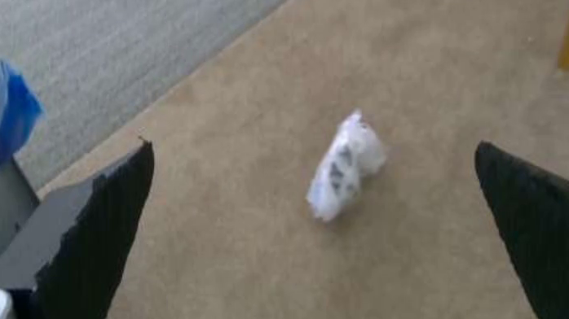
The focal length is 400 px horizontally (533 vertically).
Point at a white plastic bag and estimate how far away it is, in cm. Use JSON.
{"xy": [355, 156], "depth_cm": 51.0}
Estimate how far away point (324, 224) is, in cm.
52.4
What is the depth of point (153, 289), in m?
0.496
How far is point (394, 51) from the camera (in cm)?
75.2
